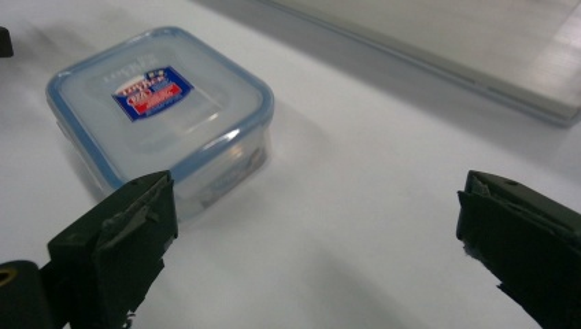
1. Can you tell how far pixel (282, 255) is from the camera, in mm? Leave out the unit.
159
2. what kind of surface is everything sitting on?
A plain white, flat surface
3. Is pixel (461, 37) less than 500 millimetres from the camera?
yes
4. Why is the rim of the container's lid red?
It isn't red, the rim is blue.
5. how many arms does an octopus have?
An octopus has eight arms.
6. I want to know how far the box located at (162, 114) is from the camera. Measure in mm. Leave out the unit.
151
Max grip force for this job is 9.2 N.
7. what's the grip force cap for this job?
9.2 N
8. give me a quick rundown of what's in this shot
A clear plastic food container with a blue-rimmed lid sits on a white surface between two dark gripper fingers, with a pale flat panel at the upper right.
